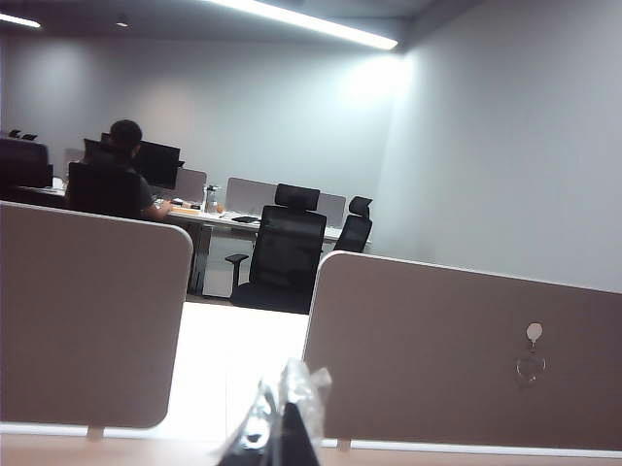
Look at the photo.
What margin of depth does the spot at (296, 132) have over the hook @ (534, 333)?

405 cm.

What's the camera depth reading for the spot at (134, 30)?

Approximately 458 cm.

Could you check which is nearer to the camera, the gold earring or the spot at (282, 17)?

I'd need a view that shows the gold earring, and this one doesn't.

